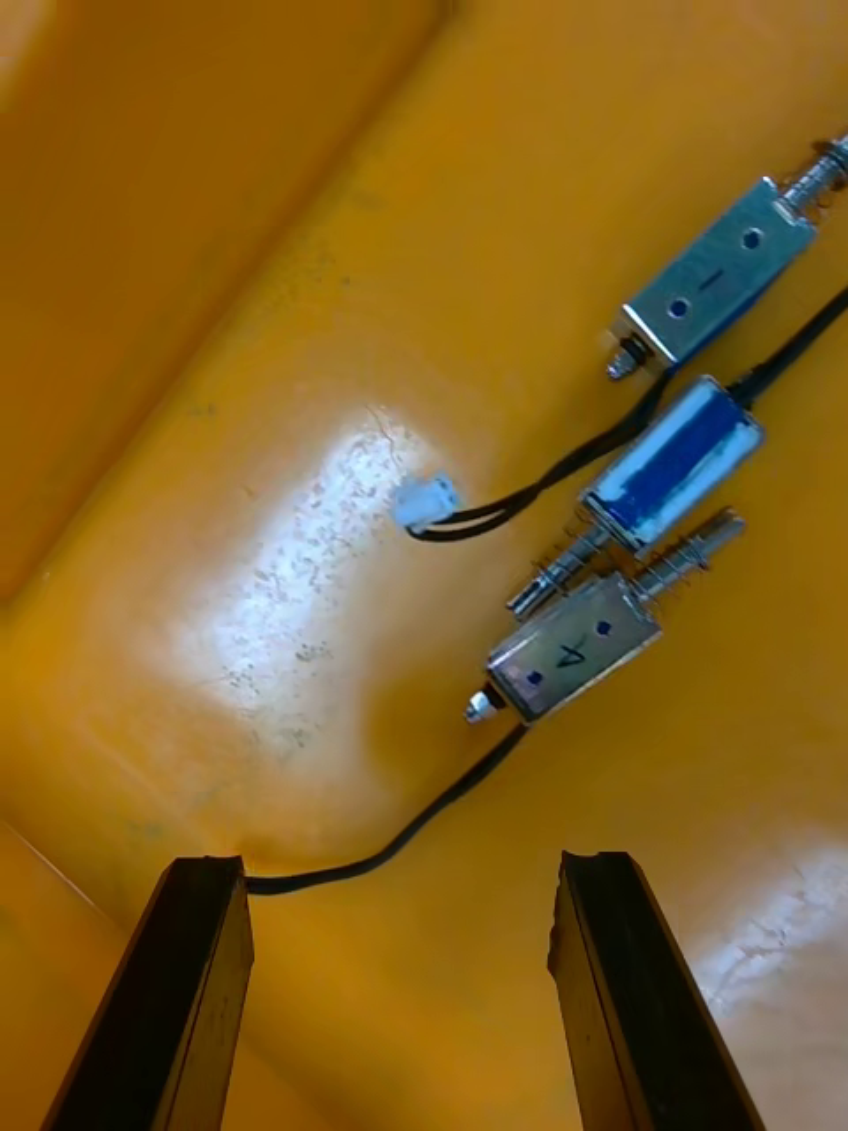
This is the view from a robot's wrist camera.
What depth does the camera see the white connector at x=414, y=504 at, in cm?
14.0
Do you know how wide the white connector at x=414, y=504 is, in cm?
1.3
